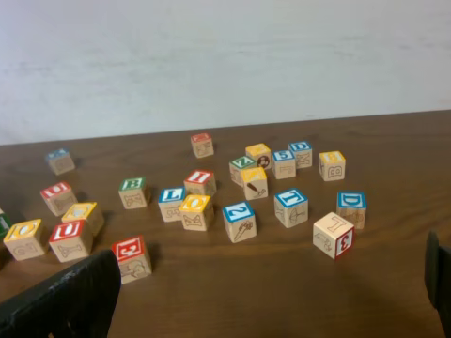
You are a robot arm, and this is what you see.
### How far do the fingertips need to slide left or right to match up with the yellow cube near (x=24, y=238) (cm)?
Left: 26.4 centimeters.

### In the approach direction, what's the distance between the fingertips and the yellow cube near (x=24, y=238) (cm)?
18.8 centimeters.

